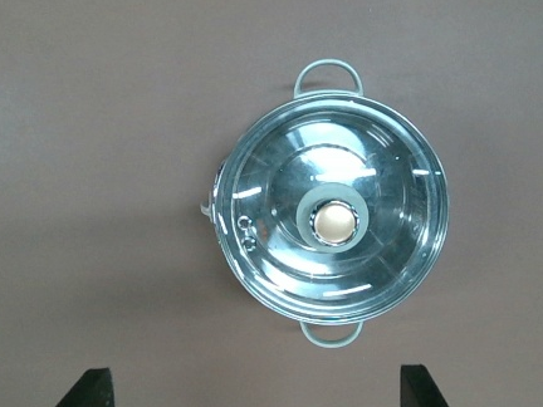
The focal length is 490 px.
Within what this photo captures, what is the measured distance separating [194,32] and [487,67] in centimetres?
36.5

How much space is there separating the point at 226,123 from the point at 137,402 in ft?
1.318

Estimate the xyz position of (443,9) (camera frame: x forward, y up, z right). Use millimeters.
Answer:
(582, 238, 210)

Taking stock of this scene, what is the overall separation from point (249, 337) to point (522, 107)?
1.508 ft

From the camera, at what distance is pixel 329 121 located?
0.527 meters

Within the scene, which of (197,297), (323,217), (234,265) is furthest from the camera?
(197,297)

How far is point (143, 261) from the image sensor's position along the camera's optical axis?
64.9 centimetres

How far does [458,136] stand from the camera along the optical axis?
602 millimetres

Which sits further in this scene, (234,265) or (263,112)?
(263,112)

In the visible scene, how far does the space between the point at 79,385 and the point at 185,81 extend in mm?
518

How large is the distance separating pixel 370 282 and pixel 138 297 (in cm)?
31.1

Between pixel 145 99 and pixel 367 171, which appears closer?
pixel 367 171

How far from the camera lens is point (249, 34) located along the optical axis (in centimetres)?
59.9

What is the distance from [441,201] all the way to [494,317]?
0.778ft

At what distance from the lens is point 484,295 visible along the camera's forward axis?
63.0 centimetres

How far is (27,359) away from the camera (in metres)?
0.678

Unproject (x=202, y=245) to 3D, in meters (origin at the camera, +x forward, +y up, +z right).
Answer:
(0.641, -0.055, -0.089)

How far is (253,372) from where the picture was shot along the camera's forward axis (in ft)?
2.174

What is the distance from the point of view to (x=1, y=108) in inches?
24.83

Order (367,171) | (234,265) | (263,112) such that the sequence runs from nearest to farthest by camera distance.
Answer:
(234,265) < (367,171) < (263,112)

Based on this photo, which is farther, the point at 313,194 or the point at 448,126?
the point at 448,126

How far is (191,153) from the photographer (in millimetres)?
625

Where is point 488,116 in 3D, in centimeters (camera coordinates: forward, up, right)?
(59.6, 11.0, 27.2)
